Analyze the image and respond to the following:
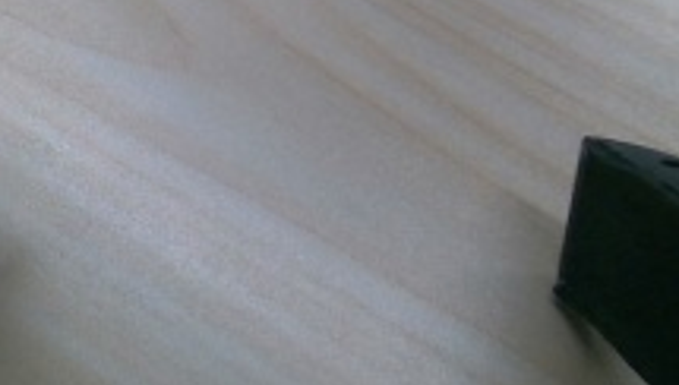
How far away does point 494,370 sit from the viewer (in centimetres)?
10.2

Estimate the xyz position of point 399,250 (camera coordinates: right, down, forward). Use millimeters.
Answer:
(8, 8, 107)

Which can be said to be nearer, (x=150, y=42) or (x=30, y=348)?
(x=30, y=348)

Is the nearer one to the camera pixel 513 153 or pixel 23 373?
pixel 23 373

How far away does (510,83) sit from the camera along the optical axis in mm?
122

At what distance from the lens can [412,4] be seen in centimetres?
12.6

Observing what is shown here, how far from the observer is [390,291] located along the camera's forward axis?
10.4 cm

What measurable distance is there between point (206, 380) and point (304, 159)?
0.121ft

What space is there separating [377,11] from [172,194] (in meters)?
0.050

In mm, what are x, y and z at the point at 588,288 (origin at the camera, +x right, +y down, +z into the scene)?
(30, 11, 92)

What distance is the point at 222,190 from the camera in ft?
0.348

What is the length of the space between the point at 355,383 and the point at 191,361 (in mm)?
23

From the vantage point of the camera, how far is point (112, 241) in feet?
0.328

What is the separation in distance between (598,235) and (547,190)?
26 mm

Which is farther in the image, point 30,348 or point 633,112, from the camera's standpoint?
point 633,112

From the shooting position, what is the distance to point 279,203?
10.7 cm

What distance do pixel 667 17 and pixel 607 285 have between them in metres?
0.066

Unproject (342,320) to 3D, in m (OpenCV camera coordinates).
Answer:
(0.000, 0.018, 0.101)

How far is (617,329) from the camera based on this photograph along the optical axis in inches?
3.49

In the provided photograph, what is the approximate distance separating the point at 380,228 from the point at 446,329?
0.017m

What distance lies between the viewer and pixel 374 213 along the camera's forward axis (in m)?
0.109
